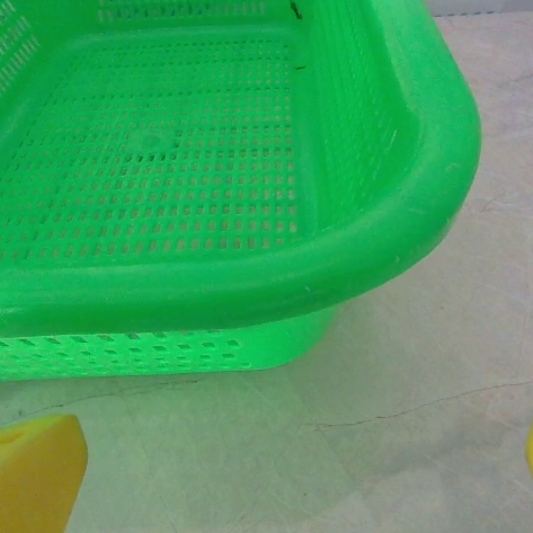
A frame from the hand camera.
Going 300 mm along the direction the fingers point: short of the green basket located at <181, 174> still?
no

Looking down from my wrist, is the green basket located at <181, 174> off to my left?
yes

